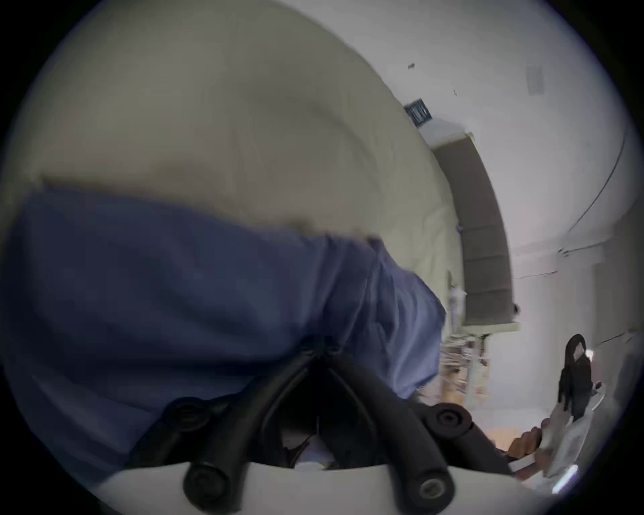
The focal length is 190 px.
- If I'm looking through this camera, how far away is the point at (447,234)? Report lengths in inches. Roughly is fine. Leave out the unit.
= 22
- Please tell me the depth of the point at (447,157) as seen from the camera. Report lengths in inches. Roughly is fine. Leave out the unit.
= 35
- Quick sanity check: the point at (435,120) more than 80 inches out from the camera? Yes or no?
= No.
